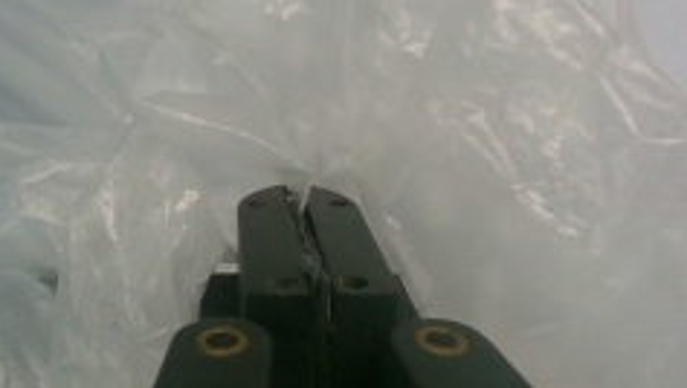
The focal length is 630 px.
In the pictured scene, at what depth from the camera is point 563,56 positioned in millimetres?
155

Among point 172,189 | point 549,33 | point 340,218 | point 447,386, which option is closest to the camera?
point 447,386

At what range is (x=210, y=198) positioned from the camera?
0.439 feet

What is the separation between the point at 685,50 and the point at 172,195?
0.11 meters

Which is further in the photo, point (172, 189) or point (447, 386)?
point (172, 189)

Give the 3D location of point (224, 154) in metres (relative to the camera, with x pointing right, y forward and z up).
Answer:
(-0.027, 0.140, 0.009)

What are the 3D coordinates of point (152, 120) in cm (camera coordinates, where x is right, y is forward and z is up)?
(-4.6, 14.7, 1.8)

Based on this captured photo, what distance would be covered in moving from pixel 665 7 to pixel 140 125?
0.12 metres

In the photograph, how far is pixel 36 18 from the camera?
156 mm

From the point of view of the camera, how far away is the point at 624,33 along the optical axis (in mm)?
154

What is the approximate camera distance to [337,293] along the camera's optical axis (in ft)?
0.27

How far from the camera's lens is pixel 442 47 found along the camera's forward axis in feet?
0.52

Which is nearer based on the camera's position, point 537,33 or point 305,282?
point 305,282

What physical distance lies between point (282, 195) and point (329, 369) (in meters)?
0.04

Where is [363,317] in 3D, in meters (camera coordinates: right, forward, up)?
(0.002, 0.084, -0.016)

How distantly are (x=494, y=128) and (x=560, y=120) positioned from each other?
0.01 meters

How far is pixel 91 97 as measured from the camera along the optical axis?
0.15 meters

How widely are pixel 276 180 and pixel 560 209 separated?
0.195 feet

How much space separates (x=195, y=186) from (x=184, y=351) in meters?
0.07

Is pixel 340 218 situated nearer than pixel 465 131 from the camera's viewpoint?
Yes

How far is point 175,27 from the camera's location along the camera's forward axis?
6.24 inches

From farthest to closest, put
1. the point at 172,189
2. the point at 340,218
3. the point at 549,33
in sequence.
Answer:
the point at 549,33
the point at 172,189
the point at 340,218

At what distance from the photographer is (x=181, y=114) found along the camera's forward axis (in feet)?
0.48
